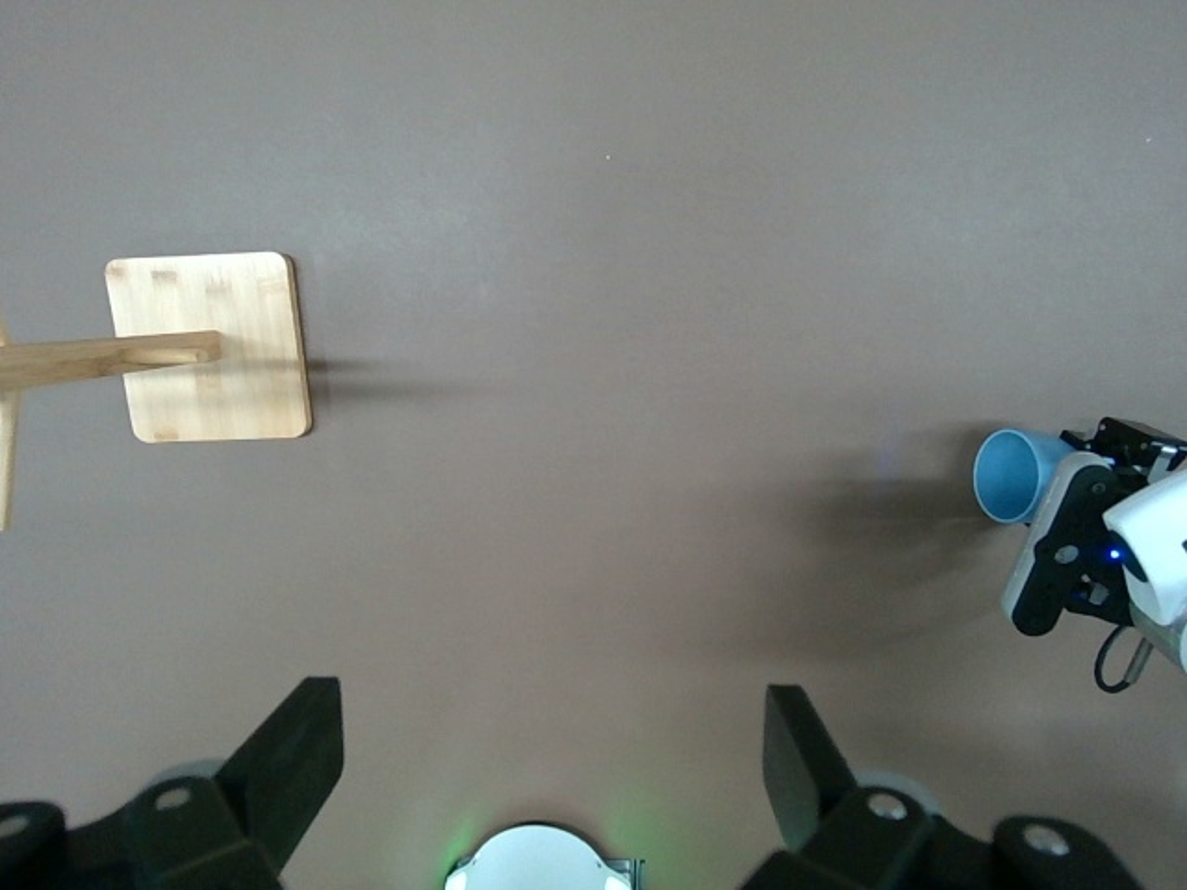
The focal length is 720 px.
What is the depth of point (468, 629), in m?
0.681
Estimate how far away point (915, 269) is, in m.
0.600
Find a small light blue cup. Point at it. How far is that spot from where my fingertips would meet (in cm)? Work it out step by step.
Where the fingertips would meet: at (554, 724), depth ≈ 16.4 cm
Small light blue cup: at (1015, 462), depth ≈ 60.4 cm
Ahead = object depth − fingertip depth = 60.4 − 16.4 = 44.0 cm
Right of the fingertips ≈ 36.2 cm
Down from the fingertips ≈ -5.4 cm
Total distance = √(ahead² + right² + down²) = √(44.0² + 36.2² + (-5.4)²) = 57.2 cm
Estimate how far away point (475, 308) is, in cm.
61.8
